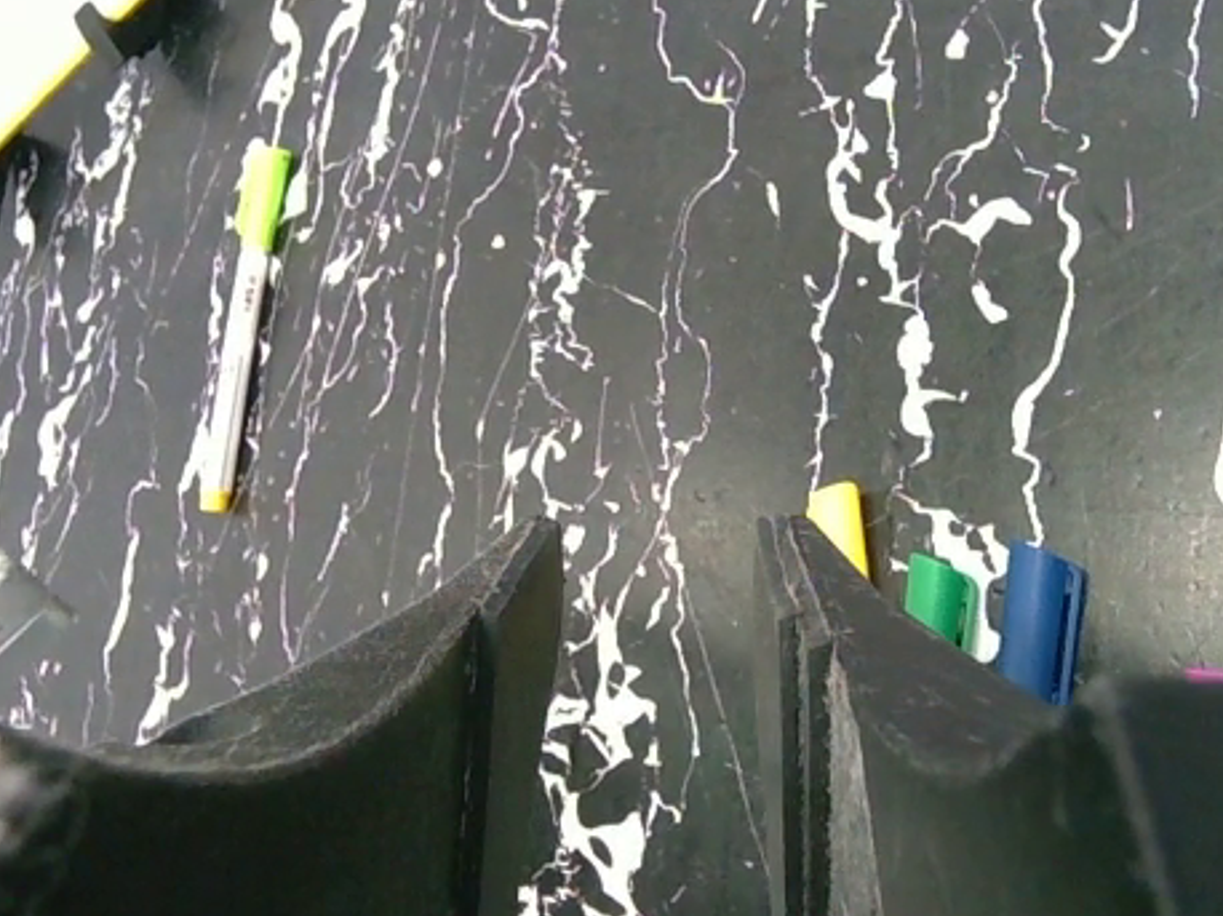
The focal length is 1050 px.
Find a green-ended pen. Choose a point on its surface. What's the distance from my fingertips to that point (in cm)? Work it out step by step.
Where the fingertips would meet: pixel (654, 534), depth ≈ 14.9 cm
Green-ended pen: pixel (268, 164), depth ≈ 40.8 cm
Ahead = object depth - fingertip depth = 40.8 - 14.9 = 25.9 cm
Right of the fingertips ≈ -16.5 cm
Down from the fingertips ≈ -11.5 cm
Distance = √(ahead² + right² + down²) = √(25.9² + (-16.5)² + (-11.5)²) = 32.8 cm
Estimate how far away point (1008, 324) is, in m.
0.235
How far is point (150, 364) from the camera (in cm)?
44.3
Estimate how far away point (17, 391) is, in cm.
51.4
